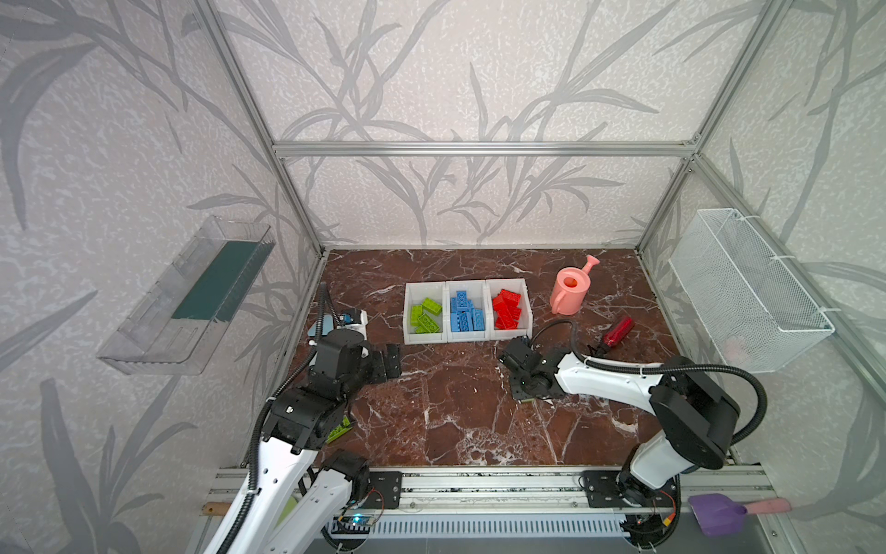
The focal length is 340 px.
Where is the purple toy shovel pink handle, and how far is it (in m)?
(717, 514), 0.715 m
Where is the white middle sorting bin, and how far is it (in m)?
(474, 290), 1.063 m
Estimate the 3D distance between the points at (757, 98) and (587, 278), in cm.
56.4
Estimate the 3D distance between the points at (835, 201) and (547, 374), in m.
0.62
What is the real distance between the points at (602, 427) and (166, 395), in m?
0.94
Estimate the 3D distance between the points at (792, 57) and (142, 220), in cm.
130.4
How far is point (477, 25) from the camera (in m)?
0.76
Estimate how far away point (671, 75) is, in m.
0.84
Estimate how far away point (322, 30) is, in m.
0.76
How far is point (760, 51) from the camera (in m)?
0.76
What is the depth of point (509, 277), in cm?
116.0
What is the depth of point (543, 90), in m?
0.86
